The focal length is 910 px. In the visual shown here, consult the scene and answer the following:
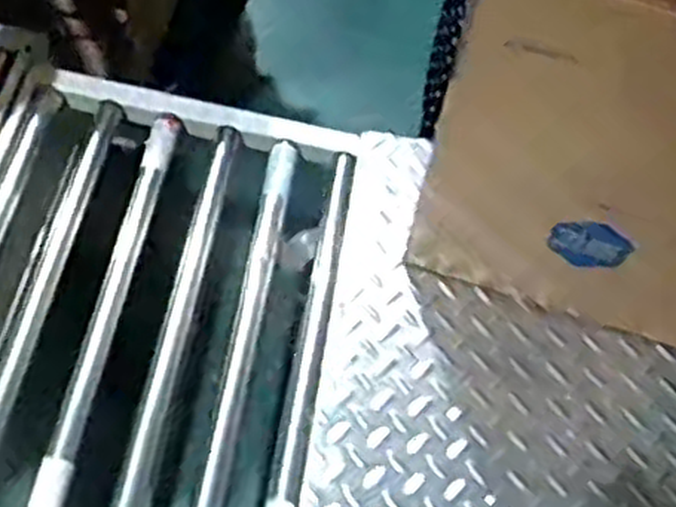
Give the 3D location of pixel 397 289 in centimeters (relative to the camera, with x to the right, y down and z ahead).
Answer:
(6.5, 3.9, 99.9)

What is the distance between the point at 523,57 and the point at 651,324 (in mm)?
407

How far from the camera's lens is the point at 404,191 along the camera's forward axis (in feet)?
3.39

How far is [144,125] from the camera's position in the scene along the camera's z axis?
3.652 ft

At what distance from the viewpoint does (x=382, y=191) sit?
3.440 ft

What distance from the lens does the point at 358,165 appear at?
3.574ft

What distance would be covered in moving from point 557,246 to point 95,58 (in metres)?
0.81

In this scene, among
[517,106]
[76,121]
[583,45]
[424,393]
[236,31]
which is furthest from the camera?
[236,31]

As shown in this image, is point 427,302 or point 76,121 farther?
point 76,121

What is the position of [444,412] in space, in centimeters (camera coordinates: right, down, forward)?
(11.0, 16.3, 94.3)

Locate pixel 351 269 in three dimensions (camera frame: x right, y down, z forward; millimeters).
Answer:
(15, 18, 1024)

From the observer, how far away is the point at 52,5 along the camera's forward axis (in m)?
1.30

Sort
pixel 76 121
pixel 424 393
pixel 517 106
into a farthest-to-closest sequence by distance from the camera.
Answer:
pixel 76 121 → pixel 424 393 → pixel 517 106

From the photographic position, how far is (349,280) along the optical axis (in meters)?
1.02

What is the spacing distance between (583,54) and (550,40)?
0.087 ft

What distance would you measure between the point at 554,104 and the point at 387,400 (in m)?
0.37

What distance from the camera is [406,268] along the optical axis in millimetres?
1003

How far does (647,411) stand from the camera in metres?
0.96

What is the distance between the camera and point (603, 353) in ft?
3.22

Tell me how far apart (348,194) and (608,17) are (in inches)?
18.87

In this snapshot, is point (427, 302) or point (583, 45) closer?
point (583, 45)

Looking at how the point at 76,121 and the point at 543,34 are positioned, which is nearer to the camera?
the point at 543,34

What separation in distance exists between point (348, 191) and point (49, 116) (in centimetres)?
37.2
